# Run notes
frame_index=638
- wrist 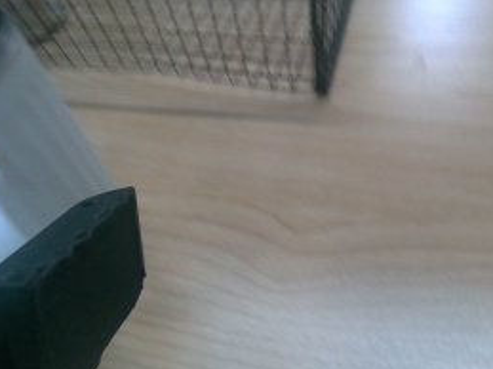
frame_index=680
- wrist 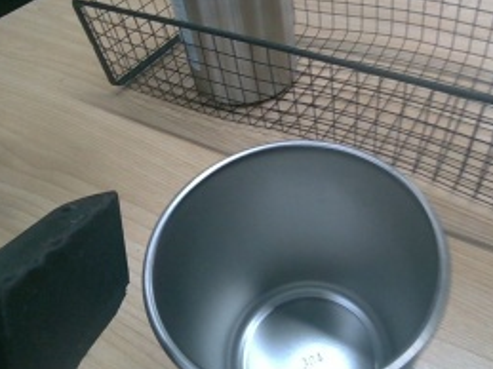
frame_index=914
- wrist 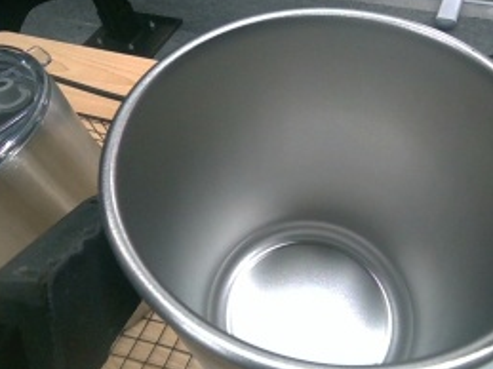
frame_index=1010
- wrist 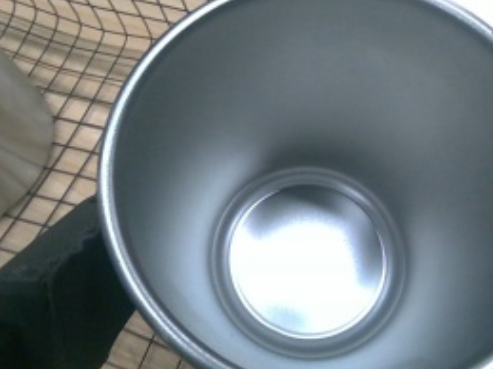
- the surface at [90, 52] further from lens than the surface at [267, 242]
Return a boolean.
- True
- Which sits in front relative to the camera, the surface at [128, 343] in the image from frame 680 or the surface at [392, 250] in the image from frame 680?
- The surface at [392, 250] in the image from frame 680 sits closer.
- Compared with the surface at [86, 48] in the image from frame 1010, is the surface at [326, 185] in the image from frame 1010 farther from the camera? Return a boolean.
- False
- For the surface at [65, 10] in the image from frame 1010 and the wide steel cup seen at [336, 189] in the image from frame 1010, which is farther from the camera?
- I'd go with the surface at [65, 10] in the image from frame 1010.
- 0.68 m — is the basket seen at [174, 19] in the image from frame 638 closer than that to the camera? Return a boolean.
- True
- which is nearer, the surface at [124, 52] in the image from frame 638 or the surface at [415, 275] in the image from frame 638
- Closer: the surface at [415, 275] in the image from frame 638
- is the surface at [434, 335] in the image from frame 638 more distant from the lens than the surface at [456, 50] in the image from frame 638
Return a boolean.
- False
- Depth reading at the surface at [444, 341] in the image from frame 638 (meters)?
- Estimated at 0.151 m.
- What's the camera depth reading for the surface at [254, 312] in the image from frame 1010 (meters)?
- It's about 0.116 m away.
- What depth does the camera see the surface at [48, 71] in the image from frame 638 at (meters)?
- It's about 0.313 m away.
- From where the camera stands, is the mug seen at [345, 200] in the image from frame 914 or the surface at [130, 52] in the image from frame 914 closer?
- The mug seen at [345, 200] in the image from frame 914 is closest.
